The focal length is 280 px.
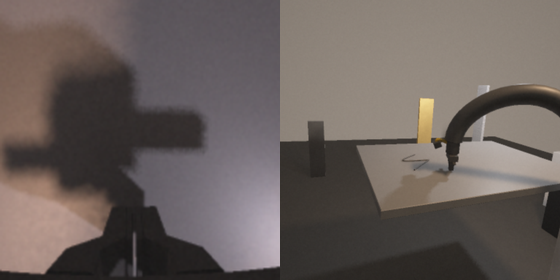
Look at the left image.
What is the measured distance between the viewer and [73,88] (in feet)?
0.33

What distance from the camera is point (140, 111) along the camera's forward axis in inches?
4.09

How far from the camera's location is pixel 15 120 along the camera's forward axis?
0.340 ft

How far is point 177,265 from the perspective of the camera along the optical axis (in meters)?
0.07

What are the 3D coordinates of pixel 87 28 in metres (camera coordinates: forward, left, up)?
(0.096, 0.019, 0.042)

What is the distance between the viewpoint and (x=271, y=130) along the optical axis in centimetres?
10.6

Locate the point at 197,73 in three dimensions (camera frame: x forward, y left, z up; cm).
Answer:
(10.1, -2.1, 2.5)

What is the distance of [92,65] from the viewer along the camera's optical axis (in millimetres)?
99

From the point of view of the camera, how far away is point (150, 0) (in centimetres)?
9.4

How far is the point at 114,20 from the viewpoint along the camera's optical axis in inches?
3.76

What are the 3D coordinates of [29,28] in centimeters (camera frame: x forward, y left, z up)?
(9.5, 4.1, 4.4)

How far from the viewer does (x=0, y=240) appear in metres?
0.12

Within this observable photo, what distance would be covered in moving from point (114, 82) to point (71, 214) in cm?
5.8
